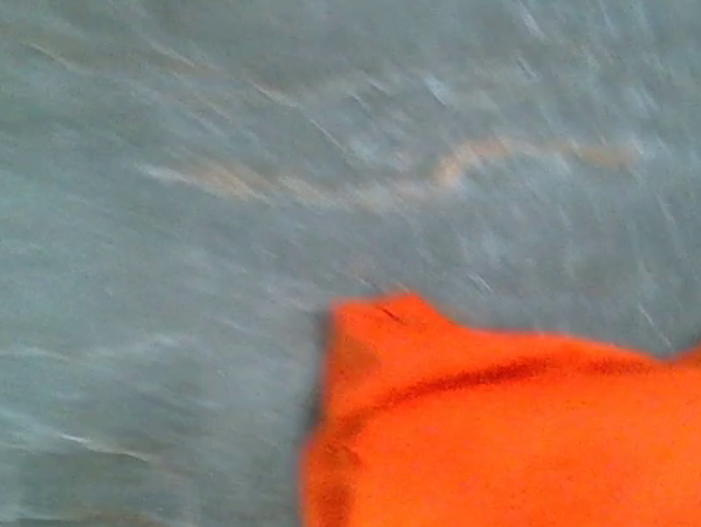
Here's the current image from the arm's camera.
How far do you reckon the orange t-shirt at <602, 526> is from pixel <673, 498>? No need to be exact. 27 millimeters
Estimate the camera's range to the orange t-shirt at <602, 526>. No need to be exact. 195 millimeters
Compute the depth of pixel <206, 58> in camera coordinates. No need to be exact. 217 millimeters
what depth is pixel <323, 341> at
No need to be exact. 210 millimeters
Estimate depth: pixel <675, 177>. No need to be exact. 260 millimeters
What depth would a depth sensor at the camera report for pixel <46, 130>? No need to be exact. 200 millimeters
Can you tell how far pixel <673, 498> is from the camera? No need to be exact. 203 millimeters
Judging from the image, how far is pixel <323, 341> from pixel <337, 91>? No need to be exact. 81 millimeters
